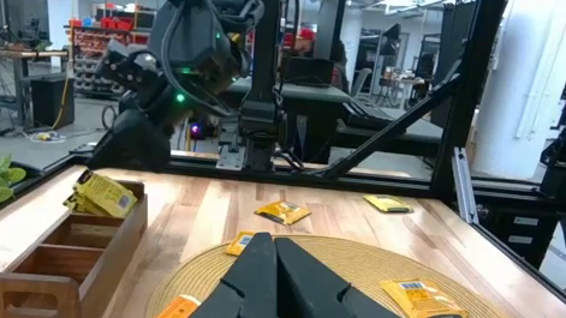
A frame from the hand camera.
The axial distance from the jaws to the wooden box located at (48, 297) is 15.6cm.
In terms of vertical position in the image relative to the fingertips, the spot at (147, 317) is further down.
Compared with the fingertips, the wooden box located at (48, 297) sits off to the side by 16.2cm left.
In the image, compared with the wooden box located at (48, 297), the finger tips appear higher.
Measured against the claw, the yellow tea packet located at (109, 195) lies left.
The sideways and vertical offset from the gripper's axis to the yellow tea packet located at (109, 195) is 17.5cm left and 12.0cm down.
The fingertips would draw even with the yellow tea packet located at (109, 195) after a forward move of 35.0cm.
